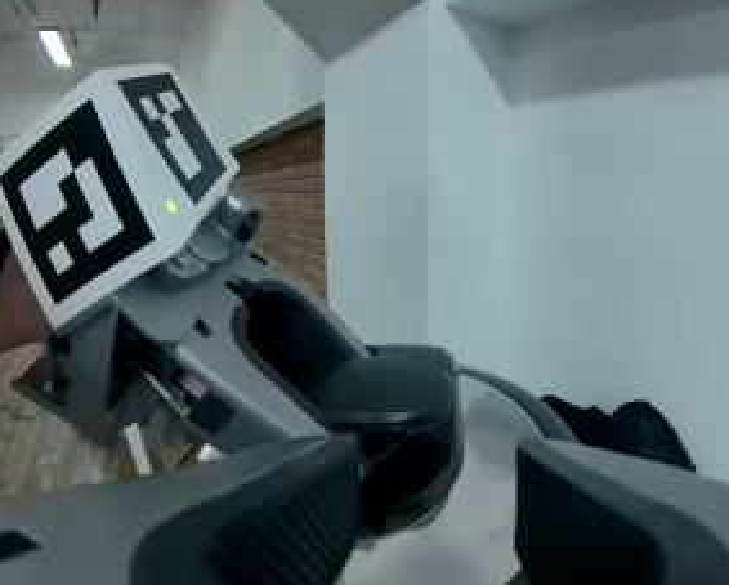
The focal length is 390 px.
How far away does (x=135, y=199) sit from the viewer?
113 mm

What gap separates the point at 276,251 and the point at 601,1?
5.524 feet

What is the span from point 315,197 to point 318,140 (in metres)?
0.21

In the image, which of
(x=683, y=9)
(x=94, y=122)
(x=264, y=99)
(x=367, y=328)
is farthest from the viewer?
(x=264, y=99)

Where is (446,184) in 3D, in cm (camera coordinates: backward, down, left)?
(-59.4, -17.3, -12.8)

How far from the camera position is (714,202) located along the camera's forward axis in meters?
0.37

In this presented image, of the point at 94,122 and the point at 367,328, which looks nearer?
the point at 94,122

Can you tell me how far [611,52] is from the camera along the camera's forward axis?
0.44 m

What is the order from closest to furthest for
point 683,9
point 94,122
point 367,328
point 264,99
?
point 94,122 < point 683,9 < point 367,328 < point 264,99

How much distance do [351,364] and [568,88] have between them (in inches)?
22.94

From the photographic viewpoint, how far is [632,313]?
0.49m

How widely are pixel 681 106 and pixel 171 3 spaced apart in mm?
4523

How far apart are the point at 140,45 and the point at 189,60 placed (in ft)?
4.29

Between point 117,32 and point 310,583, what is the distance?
526.8cm

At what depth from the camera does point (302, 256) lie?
1627mm

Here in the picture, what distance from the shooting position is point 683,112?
1.231 ft

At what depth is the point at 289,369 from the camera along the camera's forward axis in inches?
8.53

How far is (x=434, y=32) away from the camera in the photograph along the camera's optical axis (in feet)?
1.73

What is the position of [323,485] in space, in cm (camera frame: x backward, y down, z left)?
(-8.9, 4.5, 1.1)

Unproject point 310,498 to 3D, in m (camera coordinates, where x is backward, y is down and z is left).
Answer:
(-0.085, 0.046, 0.013)

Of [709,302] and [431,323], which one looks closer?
[709,302]

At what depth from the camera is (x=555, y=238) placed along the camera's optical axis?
1.945 ft

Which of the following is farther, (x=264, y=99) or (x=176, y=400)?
(x=264, y=99)
